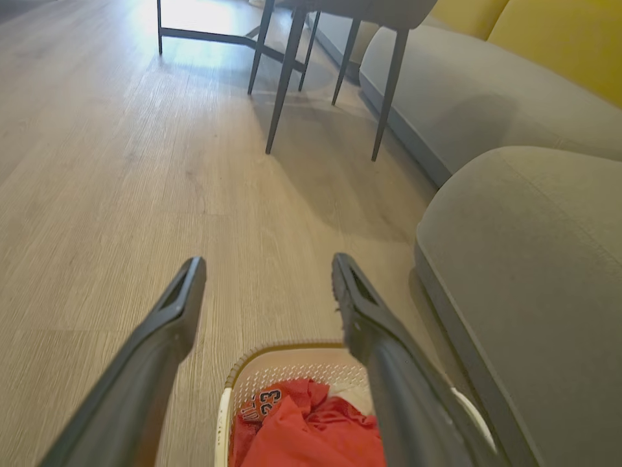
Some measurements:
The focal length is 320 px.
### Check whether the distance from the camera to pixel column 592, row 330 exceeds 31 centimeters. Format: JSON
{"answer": true}

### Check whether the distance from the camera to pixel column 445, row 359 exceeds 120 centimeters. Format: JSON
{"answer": false}

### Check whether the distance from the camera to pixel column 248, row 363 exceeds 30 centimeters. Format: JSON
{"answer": true}

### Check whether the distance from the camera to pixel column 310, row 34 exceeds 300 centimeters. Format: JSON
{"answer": false}

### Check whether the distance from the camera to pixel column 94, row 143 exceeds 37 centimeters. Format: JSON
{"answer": true}

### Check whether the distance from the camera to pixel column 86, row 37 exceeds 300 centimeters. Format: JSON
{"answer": false}

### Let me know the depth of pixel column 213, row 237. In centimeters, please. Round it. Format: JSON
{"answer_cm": 72}

